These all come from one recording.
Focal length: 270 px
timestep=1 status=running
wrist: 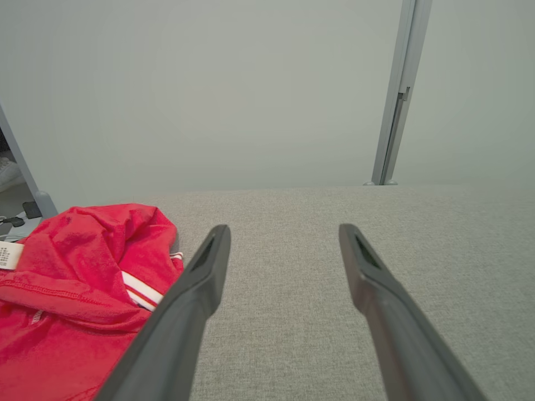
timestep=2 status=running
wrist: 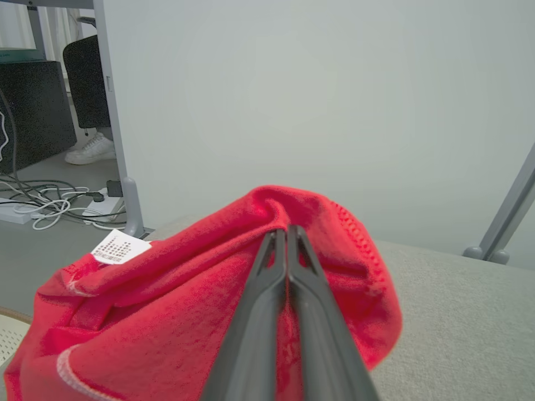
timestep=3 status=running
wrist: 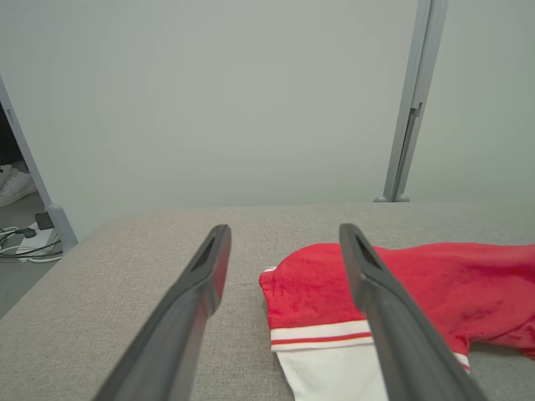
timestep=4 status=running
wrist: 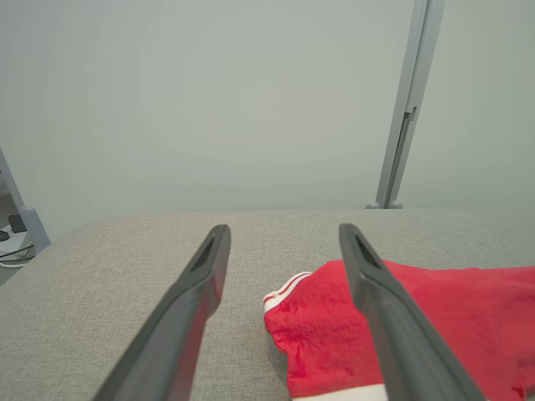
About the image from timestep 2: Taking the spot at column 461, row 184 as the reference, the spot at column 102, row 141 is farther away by 1045 millimetres.
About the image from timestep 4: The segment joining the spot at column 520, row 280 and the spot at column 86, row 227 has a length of 576 millimetres.
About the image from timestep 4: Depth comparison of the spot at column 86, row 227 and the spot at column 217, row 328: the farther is the spot at column 86, row 227.
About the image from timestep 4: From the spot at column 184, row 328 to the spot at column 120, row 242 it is 377 millimetres.
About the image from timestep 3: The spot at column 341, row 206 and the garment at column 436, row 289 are 276 millimetres apart.
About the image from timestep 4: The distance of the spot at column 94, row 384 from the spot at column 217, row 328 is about 97 millimetres.
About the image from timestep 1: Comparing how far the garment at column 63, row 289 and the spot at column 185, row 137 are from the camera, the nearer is the garment at column 63, row 289.
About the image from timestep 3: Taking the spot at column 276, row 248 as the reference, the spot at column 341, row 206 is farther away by 112 millimetres.
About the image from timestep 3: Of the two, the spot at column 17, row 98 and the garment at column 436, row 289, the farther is the spot at column 17, row 98.
